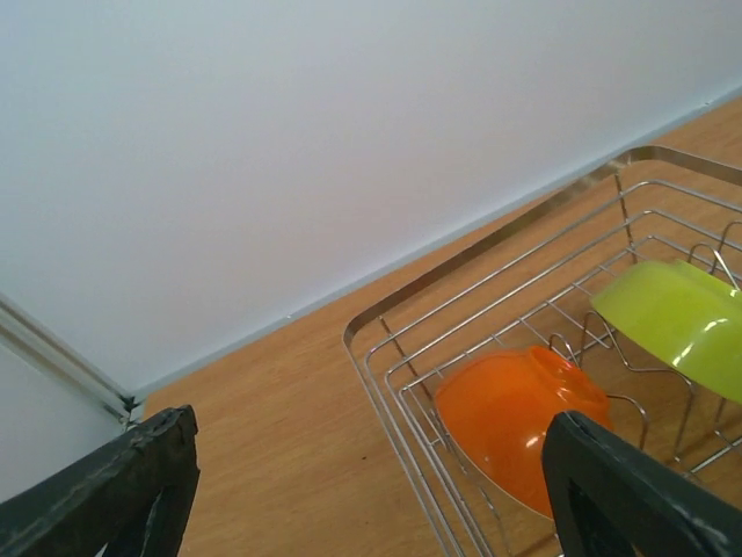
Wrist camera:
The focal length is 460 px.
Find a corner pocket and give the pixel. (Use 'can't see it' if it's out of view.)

can't see it

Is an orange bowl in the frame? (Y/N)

Y

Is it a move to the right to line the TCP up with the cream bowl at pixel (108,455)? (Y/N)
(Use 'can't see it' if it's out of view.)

can't see it

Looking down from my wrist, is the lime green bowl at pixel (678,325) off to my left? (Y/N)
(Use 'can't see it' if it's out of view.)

N

